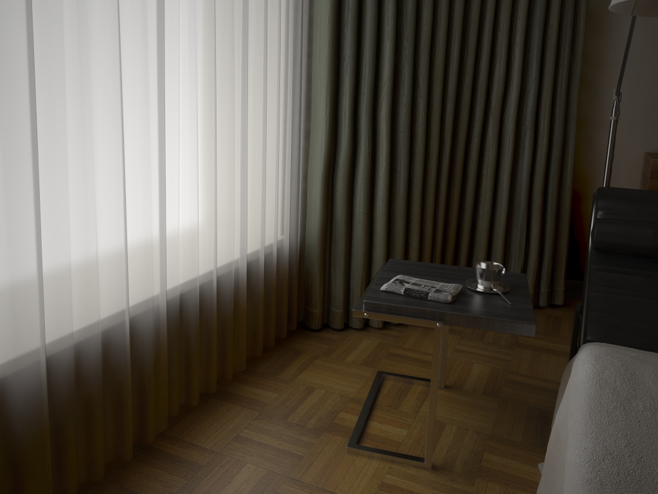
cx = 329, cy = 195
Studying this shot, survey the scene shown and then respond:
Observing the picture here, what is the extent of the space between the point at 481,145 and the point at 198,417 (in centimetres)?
194

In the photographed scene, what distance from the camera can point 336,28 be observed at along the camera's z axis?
2.59 m

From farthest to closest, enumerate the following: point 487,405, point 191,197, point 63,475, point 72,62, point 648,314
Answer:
point 487,405, point 648,314, point 191,197, point 63,475, point 72,62

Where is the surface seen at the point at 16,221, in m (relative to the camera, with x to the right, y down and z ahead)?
(-0.71, 0.06, 1.29)

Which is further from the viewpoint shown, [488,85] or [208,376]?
[488,85]

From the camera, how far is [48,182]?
4.59ft

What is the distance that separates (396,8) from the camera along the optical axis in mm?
2651

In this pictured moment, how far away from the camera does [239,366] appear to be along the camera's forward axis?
228 cm

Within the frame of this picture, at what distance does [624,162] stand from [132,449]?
2887mm

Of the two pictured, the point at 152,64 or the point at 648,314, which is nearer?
the point at 152,64

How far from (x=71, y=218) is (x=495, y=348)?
2.00m

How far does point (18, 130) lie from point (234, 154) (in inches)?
35.7

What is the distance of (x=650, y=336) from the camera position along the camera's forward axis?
1.97m

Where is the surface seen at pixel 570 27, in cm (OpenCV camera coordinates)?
(126, -88, 297)

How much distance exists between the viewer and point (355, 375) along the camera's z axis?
237 cm

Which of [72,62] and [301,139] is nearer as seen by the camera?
[72,62]

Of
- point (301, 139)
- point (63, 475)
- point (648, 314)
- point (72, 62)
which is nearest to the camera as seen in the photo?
point (72, 62)

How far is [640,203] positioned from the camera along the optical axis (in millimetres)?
2319

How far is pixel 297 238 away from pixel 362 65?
846 millimetres

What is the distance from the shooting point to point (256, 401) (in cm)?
215

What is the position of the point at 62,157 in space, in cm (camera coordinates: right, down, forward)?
(-66, -9, 141)

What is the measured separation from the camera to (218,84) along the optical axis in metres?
2.01

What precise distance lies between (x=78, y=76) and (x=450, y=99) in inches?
73.2
